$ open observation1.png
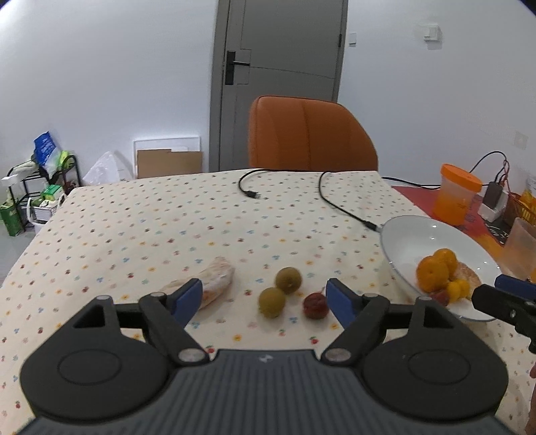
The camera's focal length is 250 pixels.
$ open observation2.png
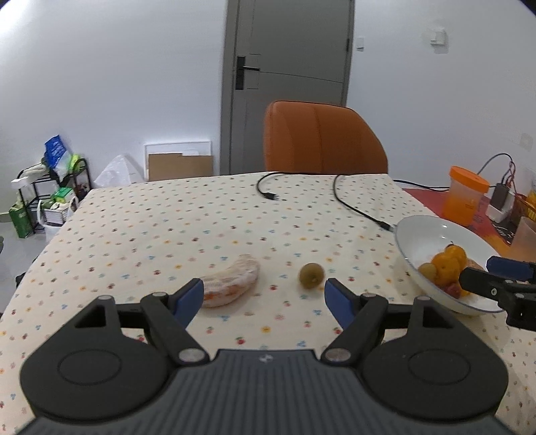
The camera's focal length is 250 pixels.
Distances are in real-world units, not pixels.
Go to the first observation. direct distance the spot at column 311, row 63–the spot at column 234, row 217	157.9cm.
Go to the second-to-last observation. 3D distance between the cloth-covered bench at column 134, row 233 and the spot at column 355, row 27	178.8cm.
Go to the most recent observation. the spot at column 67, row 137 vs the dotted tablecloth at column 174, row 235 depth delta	97.6cm.
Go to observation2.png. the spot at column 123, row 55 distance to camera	114.4cm.
